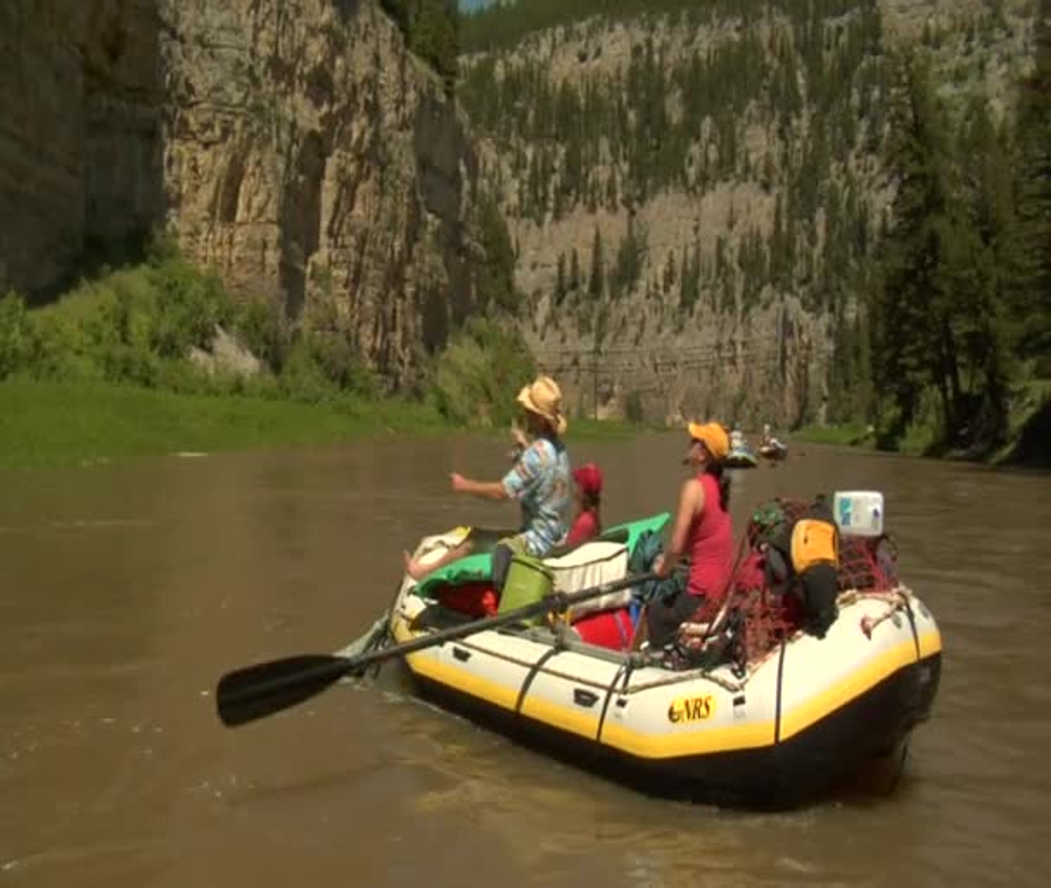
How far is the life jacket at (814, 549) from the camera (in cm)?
570.3
